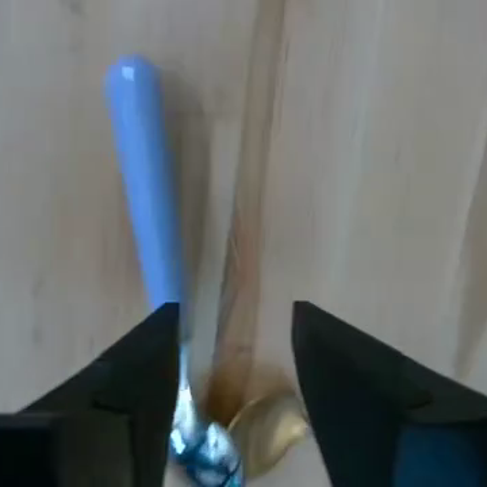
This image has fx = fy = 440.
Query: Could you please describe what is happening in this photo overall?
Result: The photo looks down past two dark gripper jaws at a light wooden surface. A utensil with a periwinkle-blue handle and a shiny silver metal end lies on the left, with its lower part near the jaws. Beside its metal end is a rounded, gold-coloured piece that looks like the bowl of a spoon.
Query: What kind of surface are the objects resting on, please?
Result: They are resting on a light-coloured wooden surface.
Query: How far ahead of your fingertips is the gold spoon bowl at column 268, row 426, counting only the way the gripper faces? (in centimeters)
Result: Around 3.9 cm forward.
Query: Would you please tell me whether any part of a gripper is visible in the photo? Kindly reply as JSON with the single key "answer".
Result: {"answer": "yes"}
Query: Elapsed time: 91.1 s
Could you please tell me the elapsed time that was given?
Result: 91.1 s
